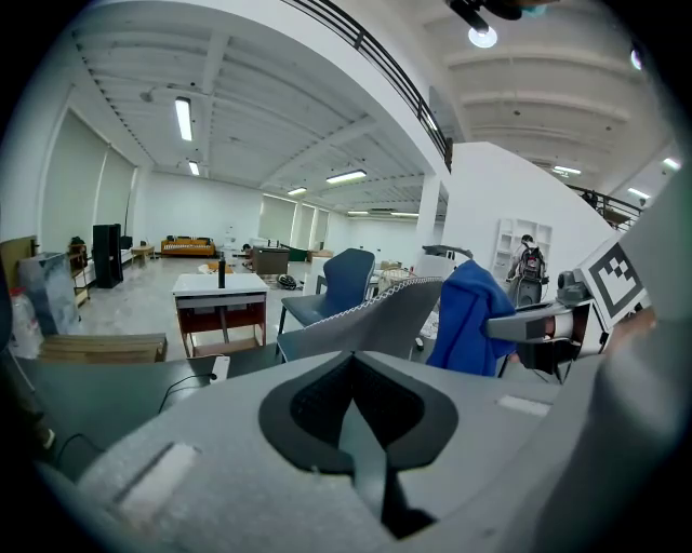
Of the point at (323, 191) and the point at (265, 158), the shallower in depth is the point at (265, 158).
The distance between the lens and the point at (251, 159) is 3.21 metres.
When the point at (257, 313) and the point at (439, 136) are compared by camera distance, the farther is the point at (439, 136).
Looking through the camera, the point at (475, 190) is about 2.70 metres away.
